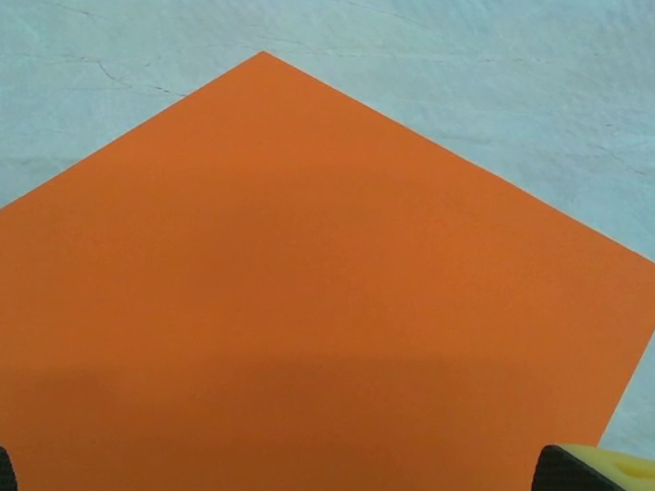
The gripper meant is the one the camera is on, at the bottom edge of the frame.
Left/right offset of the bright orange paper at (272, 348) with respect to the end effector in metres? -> 0.001 right
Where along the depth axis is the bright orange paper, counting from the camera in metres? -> 0.161
